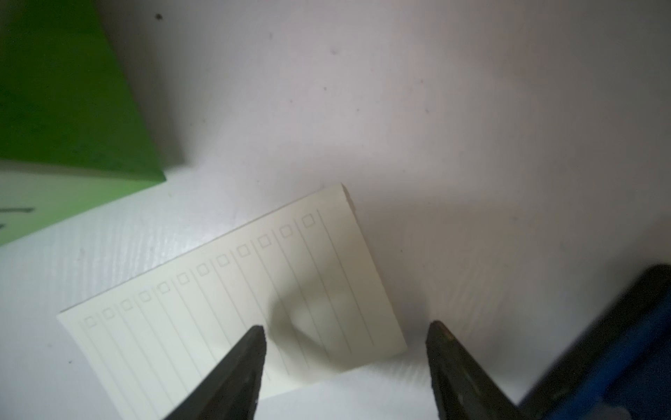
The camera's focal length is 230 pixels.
L/R of the loose receipt at [236, 309] w.r.t. gripper = left
the loose receipt at [236, 309] approach-axis distance ahead of gripper (cm) = 1.0
end-effector offset to the blue-and-black stapler at [618, 344] (cm) = right 11.2; down 0.2; forward 0.0
